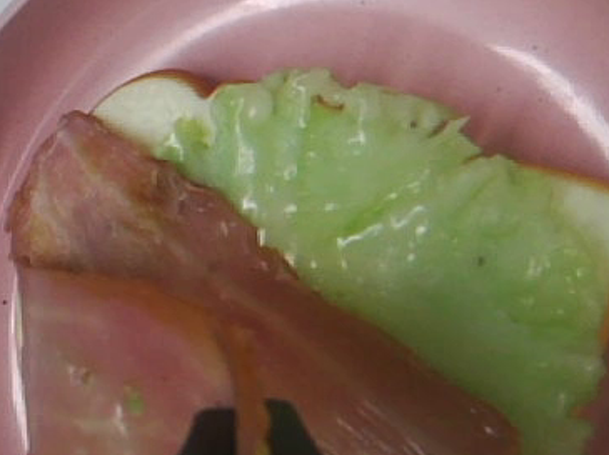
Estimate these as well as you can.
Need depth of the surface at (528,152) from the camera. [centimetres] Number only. 18.6
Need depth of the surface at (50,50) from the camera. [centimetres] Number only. 20.7
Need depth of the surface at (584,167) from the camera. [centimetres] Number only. 18.1
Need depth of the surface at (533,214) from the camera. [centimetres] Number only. 16.1
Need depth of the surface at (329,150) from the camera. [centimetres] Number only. 17.6
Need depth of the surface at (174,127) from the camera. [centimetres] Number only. 19.0
